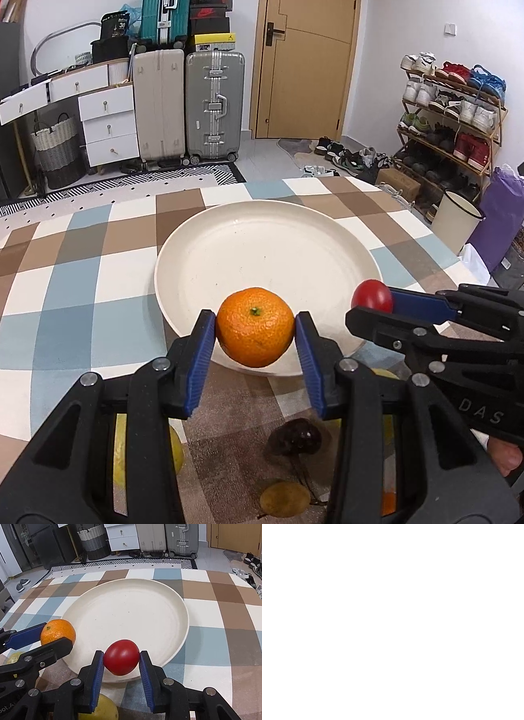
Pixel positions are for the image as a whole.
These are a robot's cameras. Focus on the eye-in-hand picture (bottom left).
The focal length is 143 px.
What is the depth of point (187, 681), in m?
0.142
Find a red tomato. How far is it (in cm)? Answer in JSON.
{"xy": [121, 657], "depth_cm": 10.8}
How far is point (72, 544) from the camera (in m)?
1.761
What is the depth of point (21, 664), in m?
0.084
